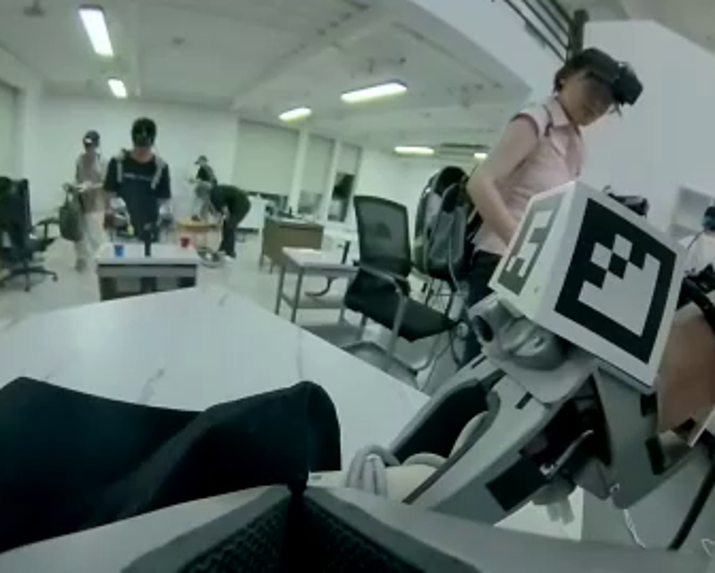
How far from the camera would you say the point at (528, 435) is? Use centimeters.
12.9 centimeters.

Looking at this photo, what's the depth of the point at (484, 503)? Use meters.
0.129 meters.

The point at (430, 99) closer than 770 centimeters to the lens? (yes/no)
Yes.

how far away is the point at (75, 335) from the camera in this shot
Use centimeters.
32.7 centimeters.

